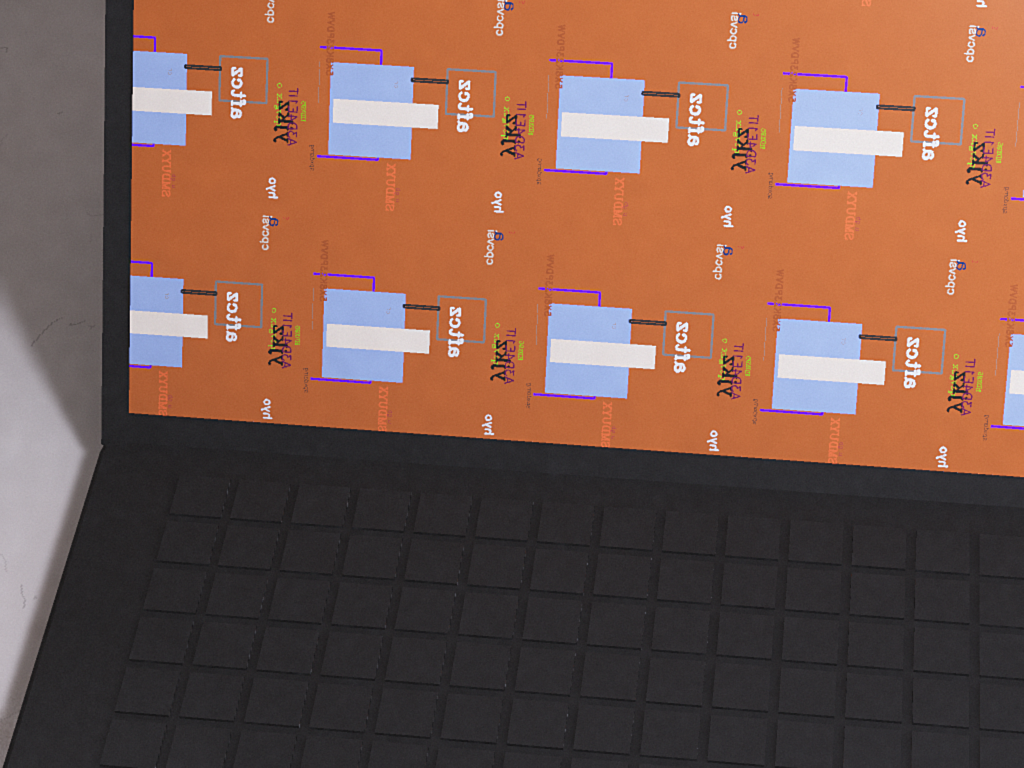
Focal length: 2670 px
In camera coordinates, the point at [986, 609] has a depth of 0.787 m.
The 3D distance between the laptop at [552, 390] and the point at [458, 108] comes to 0.092 m.
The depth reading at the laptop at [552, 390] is 0.824 m.
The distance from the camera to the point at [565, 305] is 0.817 m.
